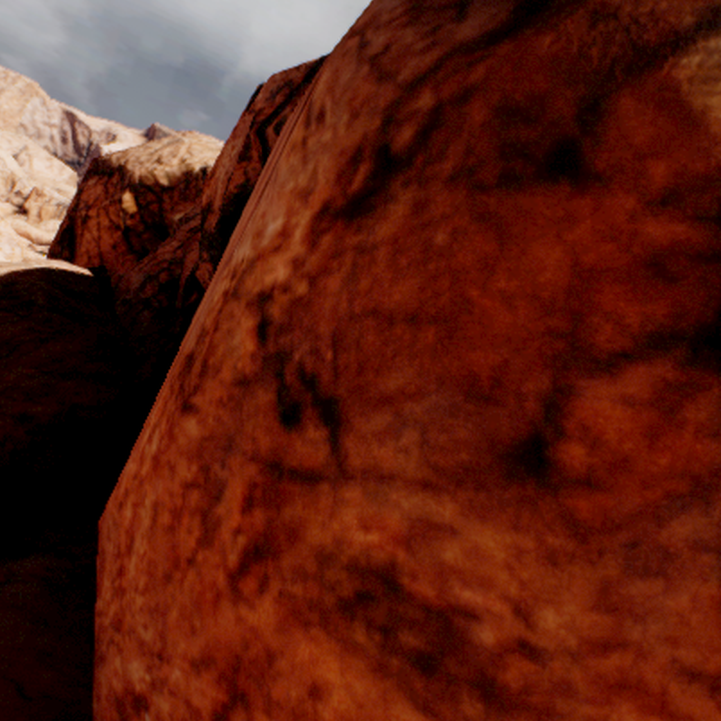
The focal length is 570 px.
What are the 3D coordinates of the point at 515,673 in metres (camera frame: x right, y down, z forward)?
(0.69, 1.44, 2.91)

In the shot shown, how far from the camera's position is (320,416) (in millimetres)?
3351

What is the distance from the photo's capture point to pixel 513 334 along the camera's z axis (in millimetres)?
2701

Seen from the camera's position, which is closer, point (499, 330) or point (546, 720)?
point (499, 330)

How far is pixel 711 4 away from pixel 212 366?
336cm

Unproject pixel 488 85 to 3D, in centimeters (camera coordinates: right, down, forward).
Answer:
(56, -124, 261)

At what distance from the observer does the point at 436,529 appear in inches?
116

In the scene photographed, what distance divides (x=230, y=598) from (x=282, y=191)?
2.80m

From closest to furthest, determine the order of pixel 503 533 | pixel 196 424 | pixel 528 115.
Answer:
1. pixel 528 115
2. pixel 503 533
3. pixel 196 424

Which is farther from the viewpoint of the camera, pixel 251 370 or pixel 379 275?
pixel 251 370

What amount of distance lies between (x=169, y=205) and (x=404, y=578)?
1943 centimetres

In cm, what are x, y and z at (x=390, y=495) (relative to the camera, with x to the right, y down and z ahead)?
(13, 67, 301)

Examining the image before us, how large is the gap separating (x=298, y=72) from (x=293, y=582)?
31.7 ft

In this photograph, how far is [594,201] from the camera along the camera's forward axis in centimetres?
252

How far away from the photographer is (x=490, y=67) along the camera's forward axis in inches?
104

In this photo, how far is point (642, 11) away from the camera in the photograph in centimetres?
248

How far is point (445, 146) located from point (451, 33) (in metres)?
0.71

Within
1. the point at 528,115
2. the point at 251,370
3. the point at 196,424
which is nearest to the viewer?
the point at 528,115

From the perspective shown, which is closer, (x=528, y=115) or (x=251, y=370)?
(x=528, y=115)

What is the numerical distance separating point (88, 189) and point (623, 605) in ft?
80.1

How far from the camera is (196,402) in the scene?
4262 millimetres

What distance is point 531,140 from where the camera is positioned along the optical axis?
2564mm

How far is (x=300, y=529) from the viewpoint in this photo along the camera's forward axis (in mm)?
3468
